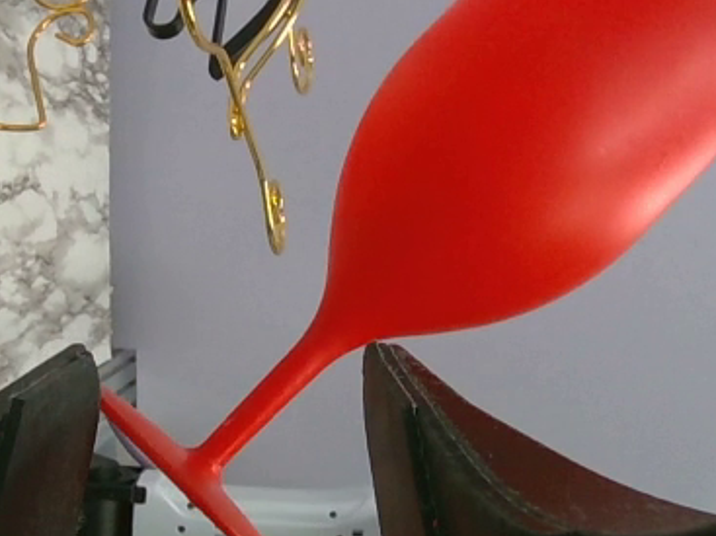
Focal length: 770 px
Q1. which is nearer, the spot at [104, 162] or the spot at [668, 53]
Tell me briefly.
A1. Should be the spot at [668, 53].

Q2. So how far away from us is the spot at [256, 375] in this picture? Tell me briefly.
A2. The depth is 87.5 centimetres.

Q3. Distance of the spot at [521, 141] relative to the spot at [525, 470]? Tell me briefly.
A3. The distance is about 11.6 centimetres.

